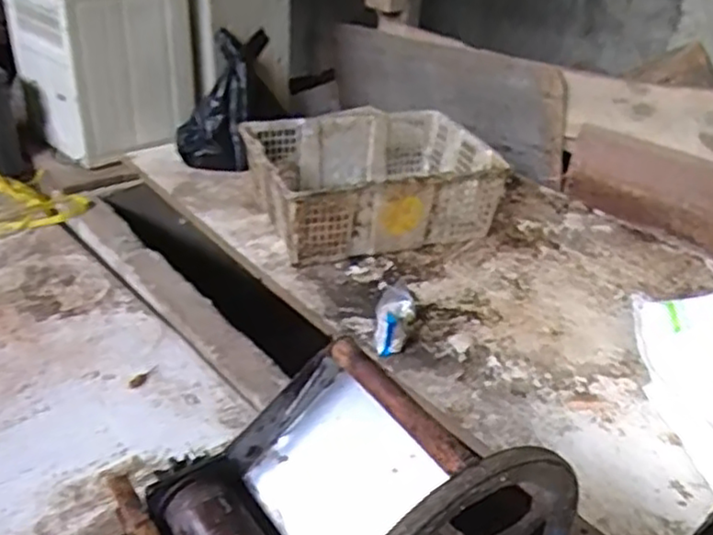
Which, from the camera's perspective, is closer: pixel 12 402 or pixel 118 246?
pixel 12 402

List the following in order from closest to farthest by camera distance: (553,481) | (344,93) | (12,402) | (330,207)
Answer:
(553,481), (12,402), (330,207), (344,93)

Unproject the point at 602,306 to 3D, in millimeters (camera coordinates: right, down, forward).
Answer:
(445, 71, 1246)

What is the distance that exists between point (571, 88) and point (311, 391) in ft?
3.930

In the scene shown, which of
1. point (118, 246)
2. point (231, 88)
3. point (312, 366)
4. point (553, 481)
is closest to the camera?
point (553, 481)

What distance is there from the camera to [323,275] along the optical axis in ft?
4.271

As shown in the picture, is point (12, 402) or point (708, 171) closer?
point (12, 402)

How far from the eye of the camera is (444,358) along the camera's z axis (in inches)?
43.16

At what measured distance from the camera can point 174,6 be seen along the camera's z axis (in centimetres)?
160.9

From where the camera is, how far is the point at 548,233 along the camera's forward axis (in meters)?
1.481

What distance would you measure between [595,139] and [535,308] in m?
0.552

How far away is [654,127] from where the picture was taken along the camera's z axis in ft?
4.842

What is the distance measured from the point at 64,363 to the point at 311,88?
1.358 meters

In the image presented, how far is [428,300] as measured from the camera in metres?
1.233

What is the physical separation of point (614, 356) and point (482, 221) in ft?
1.366

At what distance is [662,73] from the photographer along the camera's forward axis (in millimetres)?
1465

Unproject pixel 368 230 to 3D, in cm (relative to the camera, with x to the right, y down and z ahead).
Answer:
(2.4, -7.1, 132.2)

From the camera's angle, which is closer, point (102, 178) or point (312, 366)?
point (312, 366)

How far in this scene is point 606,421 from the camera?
3.251 feet

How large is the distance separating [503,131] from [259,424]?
4.346ft

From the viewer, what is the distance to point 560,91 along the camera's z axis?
1593mm

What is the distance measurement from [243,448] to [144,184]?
1.164m

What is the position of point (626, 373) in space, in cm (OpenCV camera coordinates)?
(42.9, 16.9, 109.4)
